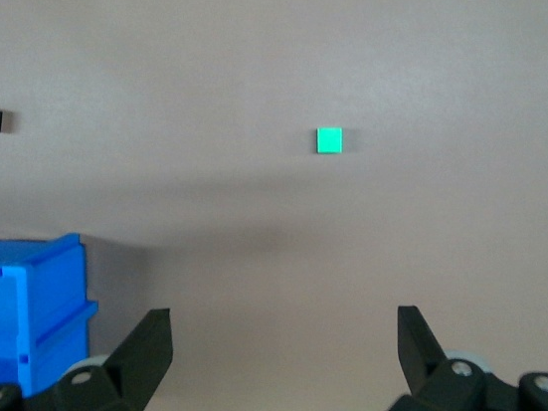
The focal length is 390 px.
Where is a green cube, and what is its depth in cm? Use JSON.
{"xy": [329, 136], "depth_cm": 56.0}
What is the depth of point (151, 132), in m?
0.600
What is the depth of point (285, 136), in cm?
59.1
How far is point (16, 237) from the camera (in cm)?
63.3
